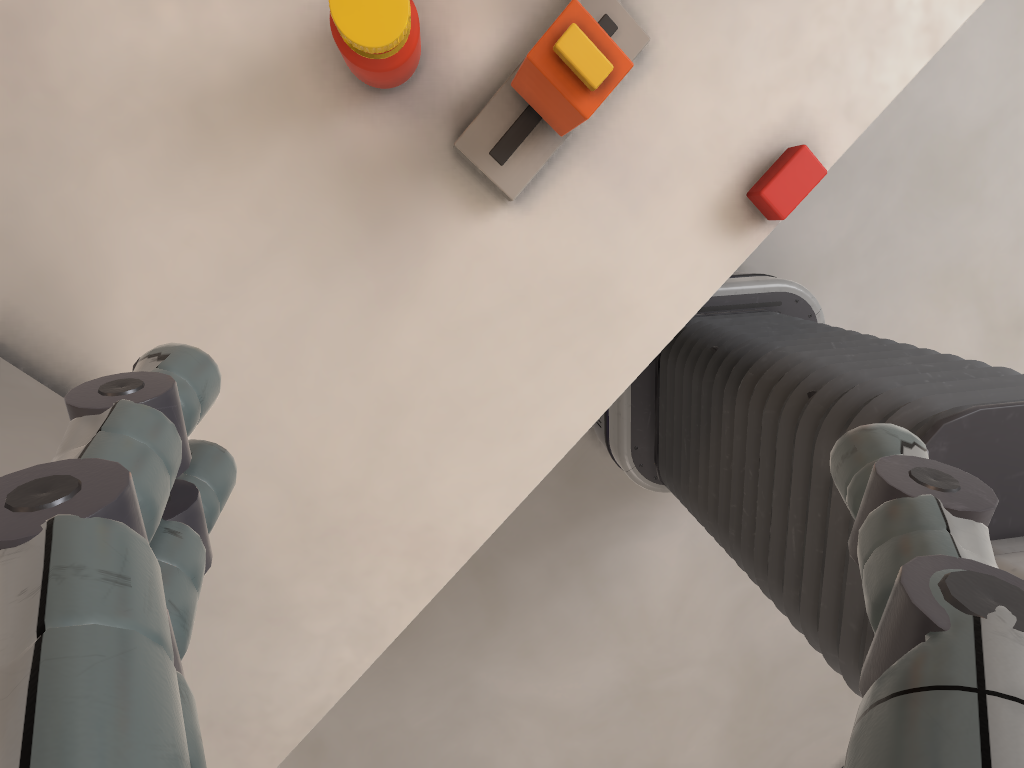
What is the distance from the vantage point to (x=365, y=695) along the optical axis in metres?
1.66

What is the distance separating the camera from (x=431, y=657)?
1.66 metres

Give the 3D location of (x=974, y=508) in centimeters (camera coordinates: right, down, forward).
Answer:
(7.5, 2.0, 9.4)

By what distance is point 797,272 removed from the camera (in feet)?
4.91

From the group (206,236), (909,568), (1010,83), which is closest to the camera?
(909,568)

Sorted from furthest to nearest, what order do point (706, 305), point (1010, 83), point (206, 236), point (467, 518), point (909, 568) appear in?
1. point (1010, 83)
2. point (706, 305)
3. point (467, 518)
4. point (206, 236)
5. point (909, 568)

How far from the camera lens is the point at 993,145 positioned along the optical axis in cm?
147.8

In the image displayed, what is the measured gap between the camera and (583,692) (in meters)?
1.76

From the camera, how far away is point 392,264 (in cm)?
53.8

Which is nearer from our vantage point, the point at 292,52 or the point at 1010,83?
the point at 292,52

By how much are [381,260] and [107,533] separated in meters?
0.49

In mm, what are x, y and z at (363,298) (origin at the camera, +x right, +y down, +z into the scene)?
(-139, -80, 542)

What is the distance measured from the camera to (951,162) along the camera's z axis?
147.5 cm

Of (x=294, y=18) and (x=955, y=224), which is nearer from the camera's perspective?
(x=294, y=18)

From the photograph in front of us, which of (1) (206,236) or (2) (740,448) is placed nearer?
(1) (206,236)

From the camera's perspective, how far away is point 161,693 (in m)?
0.05

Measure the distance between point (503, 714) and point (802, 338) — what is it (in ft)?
4.66

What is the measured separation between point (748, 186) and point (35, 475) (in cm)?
60.5

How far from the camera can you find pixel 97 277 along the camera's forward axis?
507 millimetres

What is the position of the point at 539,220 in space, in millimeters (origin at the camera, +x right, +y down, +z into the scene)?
(26, -154, 545)

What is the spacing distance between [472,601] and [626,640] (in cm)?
49.3

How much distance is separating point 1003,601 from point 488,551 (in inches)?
62.46

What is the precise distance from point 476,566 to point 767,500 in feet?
3.10
